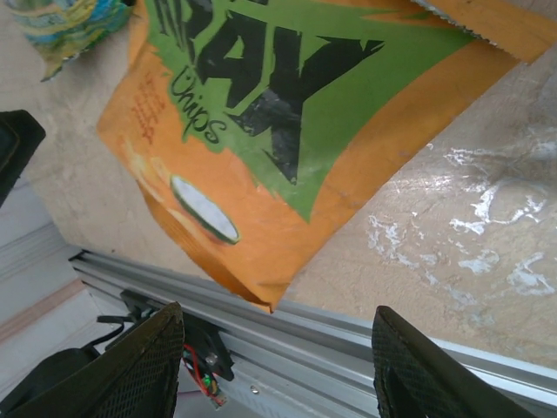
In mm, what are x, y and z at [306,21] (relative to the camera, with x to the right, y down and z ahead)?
(8, -51, 93)

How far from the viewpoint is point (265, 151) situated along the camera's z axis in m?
0.12

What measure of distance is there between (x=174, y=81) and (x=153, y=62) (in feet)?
0.09

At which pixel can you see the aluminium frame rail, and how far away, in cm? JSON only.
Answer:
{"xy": [347, 349], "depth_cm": 21.4}

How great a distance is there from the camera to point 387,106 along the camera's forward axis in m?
0.10

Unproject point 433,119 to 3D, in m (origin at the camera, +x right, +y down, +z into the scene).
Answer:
(0.044, -0.025, 0.096)

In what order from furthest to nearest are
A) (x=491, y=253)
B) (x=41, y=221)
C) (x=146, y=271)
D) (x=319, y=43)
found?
(x=41, y=221) > (x=146, y=271) > (x=491, y=253) > (x=319, y=43)

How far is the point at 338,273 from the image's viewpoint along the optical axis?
0.580ft

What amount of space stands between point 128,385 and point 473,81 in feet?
0.35

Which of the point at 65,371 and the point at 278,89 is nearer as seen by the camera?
the point at 278,89

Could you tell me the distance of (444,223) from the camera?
0.416 feet

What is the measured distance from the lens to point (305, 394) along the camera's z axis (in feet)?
0.89

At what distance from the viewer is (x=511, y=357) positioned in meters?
0.14

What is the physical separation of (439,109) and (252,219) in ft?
0.26

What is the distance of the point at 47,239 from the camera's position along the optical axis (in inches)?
22.79

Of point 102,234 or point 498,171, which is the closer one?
point 498,171

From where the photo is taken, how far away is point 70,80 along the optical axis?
258 millimetres

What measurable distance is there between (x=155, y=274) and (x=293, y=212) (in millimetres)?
292
